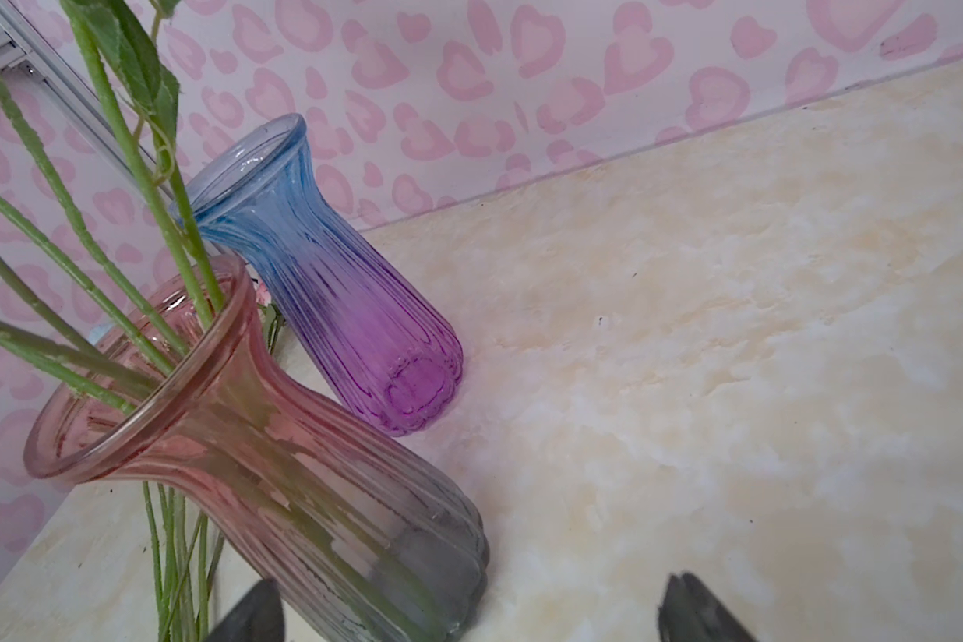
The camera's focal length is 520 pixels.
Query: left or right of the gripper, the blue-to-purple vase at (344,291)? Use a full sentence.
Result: The side of the gripper that the blue-to-purple vase at (344,291) is on is the left.
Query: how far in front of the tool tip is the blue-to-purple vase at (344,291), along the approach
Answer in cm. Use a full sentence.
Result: Along the gripper's pointing direction, the blue-to-purple vase at (344,291) lies ahead of the fingertips by 26.1 cm.
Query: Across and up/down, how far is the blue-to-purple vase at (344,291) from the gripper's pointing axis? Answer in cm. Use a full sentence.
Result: The alignment correction needed for the blue-to-purple vase at (344,291) in gripper coordinates is 8.8 cm left and 6.3 cm down.
